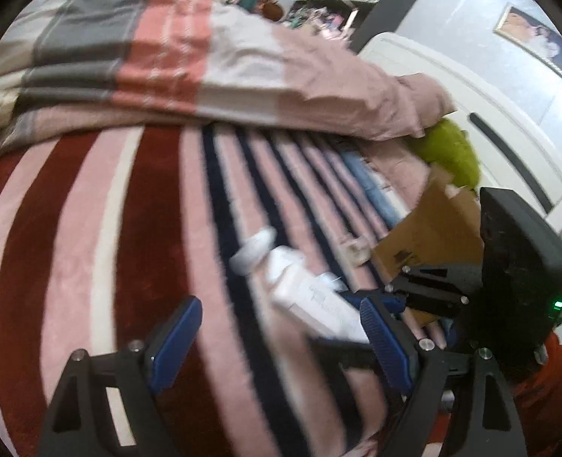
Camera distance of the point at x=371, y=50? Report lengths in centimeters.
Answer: 107.0 cm
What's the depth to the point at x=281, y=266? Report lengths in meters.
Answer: 0.248 m
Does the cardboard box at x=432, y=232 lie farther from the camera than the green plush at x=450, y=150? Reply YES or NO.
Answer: NO
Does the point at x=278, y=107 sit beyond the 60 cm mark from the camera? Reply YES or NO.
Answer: NO
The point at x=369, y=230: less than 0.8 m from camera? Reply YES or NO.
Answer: YES
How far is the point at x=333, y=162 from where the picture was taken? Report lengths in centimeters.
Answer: 53.5 cm
